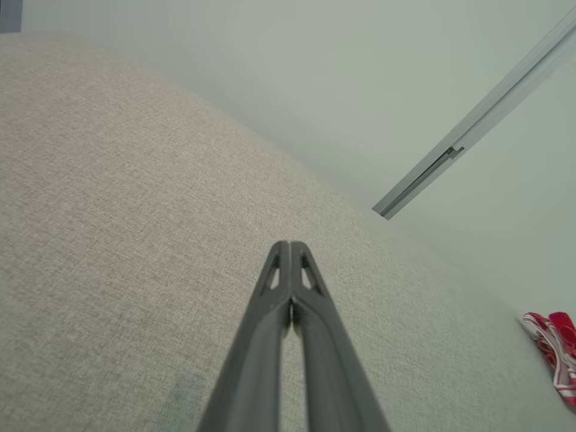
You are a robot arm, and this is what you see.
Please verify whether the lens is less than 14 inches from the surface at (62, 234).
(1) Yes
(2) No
(1)
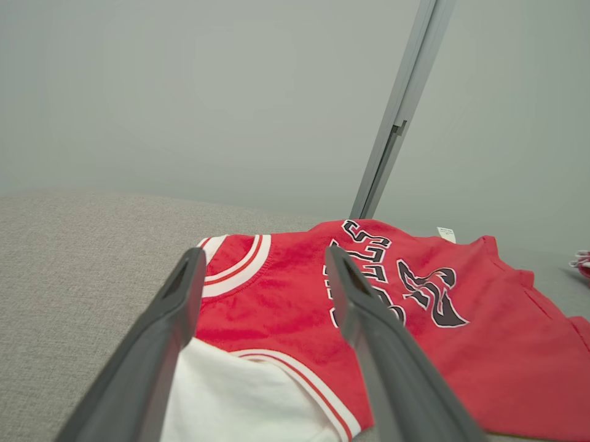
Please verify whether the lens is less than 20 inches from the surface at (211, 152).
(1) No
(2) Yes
(1)
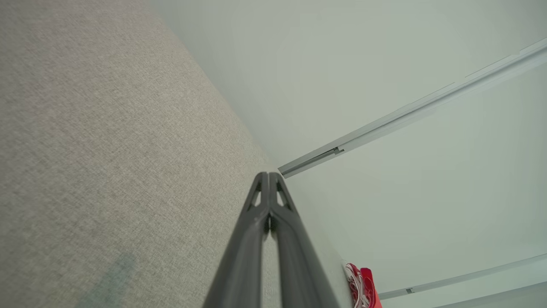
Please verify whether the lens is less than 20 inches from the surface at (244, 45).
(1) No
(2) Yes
(1)
